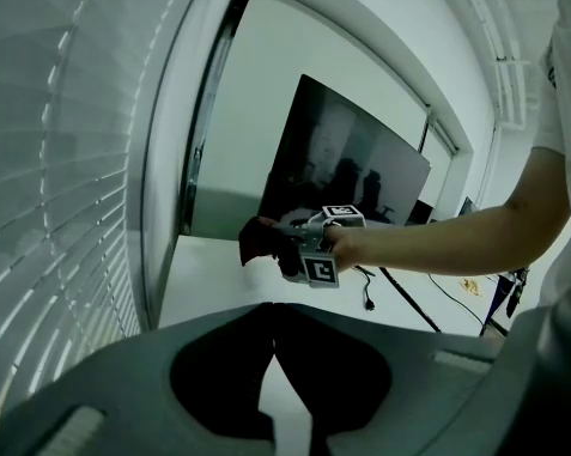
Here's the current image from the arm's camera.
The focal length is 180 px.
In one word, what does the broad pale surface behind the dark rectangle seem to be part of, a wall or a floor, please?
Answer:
Wall
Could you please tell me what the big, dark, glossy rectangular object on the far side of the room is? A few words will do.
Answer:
A large flat screen
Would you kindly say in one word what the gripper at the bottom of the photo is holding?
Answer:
Nothing
Camera distance of point (317, 273)?
Answer:
284 mm
